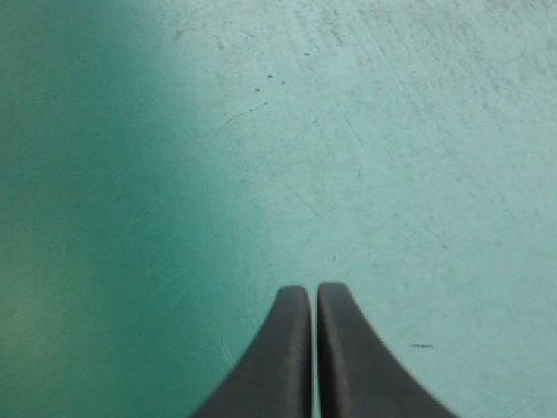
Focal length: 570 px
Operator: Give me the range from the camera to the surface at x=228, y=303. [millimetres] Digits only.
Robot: 285
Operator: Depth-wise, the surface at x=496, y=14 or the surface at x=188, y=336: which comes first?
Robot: surface at x=188, y=336
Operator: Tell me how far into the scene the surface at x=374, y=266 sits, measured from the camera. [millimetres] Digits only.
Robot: 285
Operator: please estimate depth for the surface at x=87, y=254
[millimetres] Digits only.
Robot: 310
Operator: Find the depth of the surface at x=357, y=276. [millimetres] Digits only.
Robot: 284
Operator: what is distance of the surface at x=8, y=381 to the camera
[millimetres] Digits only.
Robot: 280
